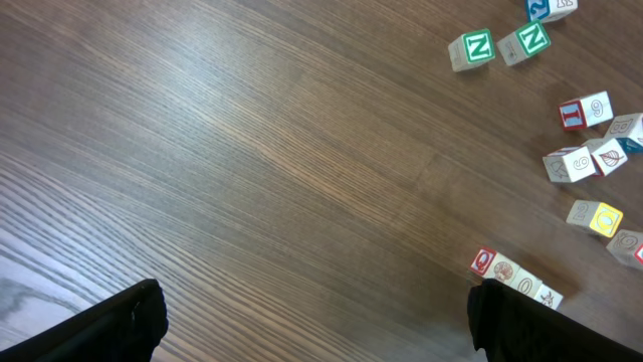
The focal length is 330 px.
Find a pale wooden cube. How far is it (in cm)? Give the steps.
Position in the image: (570, 167)
Edges: (563, 148), (574, 181)
Apparent span = √((574 - 563)² + (181 - 148)²) = 35 px
Real span ≈ 3.6 cm
Distance = focal length × real span / apparent span = 330 × 3.6 / 35 = 33.9 cm
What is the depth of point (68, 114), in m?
0.319
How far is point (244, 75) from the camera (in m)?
0.332
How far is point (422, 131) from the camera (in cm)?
35.0
